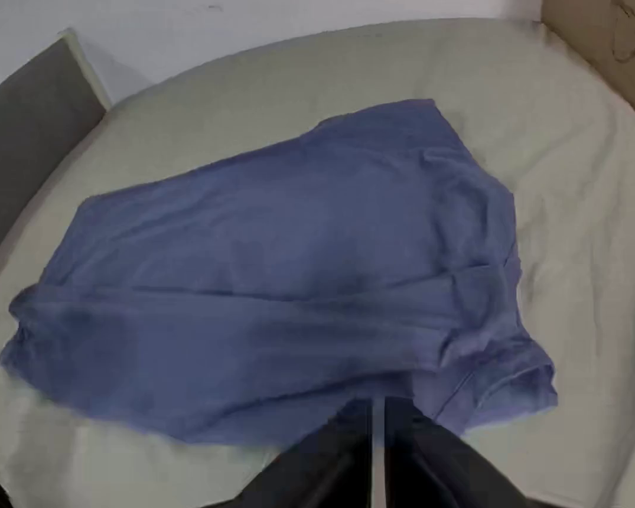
### Depth estimate for the point at x=568, y=497, please. Measure in cm.
12.8 cm

### How far does the camera sit from the point at x=432, y=329? Measure in cm.
21.1 cm

### How much extra distance from the camera does the point at x=539, y=121 have compared with the point at x=324, y=342? Measure in cm.
11.4 cm

### how far is the point at x=222, y=242 from the point at x=363, y=295 in real life
Measure in cm.
16.9 cm

### Estimate the camera's range to the point at x=222, y=242. Measure in cm.
34.2 cm

### Need depth of the point at x=100, y=422 from the camera. Measure in cm.
26.6 cm

### how far apart the point at x=568, y=497 and the point at x=324, y=342
Measure in cm.
19.9 cm

